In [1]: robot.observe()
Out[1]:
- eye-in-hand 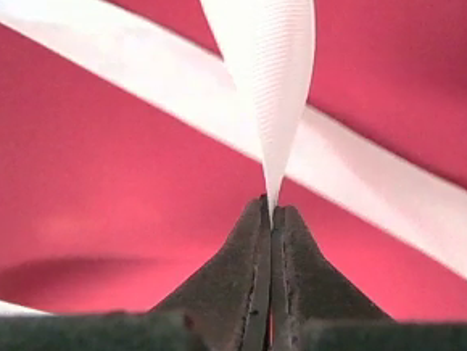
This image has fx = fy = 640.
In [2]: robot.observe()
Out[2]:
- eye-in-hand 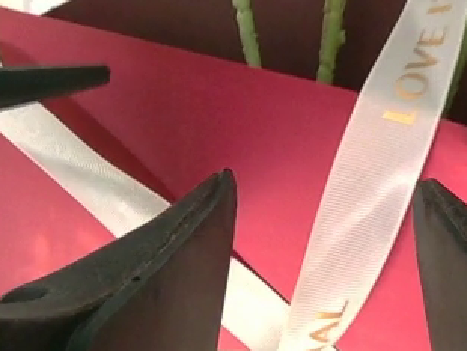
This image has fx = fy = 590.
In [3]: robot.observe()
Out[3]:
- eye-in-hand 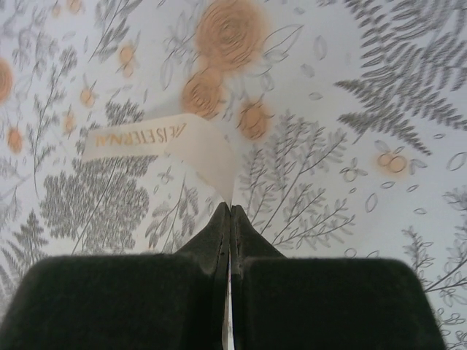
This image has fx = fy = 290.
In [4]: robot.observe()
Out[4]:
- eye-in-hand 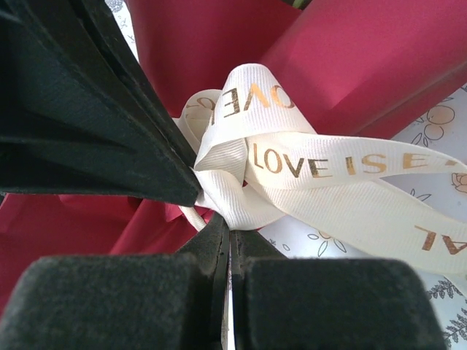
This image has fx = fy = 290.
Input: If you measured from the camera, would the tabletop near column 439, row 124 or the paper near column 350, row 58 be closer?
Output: The paper.
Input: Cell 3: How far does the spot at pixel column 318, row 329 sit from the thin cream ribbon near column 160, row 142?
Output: 18.7 centimetres.
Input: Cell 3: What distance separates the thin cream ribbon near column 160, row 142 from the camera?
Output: 20.2 centimetres.
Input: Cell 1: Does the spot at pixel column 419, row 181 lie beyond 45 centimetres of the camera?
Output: No.
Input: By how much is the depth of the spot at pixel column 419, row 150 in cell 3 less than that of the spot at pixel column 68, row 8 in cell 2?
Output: 14.1 centimetres.
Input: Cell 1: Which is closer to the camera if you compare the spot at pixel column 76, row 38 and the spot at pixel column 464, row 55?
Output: The spot at pixel column 464, row 55.
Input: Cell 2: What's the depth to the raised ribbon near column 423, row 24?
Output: 17.0 centimetres.
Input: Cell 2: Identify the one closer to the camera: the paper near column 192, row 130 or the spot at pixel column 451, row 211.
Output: The spot at pixel column 451, row 211.
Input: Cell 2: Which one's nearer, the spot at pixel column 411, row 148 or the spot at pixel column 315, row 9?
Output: The spot at pixel column 411, row 148.
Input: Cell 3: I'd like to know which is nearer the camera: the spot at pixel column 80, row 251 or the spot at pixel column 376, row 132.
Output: The spot at pixel column 376, row 132.
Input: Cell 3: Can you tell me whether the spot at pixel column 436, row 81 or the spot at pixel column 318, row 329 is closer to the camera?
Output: The spot at pixel column 318, row 329.
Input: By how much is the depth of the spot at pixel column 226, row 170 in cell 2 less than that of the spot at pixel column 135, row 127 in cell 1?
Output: 6.4 centimetres.
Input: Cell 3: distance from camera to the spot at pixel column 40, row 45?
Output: 23.0 centimetres.
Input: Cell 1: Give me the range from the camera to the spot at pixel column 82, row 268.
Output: 23.4 centimetres.
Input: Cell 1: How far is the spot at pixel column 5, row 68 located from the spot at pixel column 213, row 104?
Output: 8.3 centimetres.
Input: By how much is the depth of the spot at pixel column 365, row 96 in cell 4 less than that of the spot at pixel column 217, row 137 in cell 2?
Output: 8.8 centimetres.
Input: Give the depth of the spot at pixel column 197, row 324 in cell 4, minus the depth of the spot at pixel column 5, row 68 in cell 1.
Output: -19.3 centimetres.
